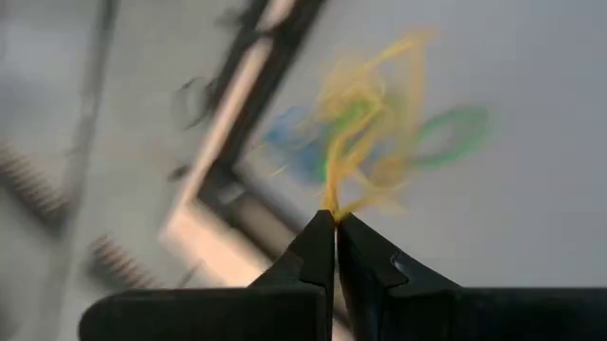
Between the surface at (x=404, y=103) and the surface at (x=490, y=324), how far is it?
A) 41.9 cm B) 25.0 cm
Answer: B
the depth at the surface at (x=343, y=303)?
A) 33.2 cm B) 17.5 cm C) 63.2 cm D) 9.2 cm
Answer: A
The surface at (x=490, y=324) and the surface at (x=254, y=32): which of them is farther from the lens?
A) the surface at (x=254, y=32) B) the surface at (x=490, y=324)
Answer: A
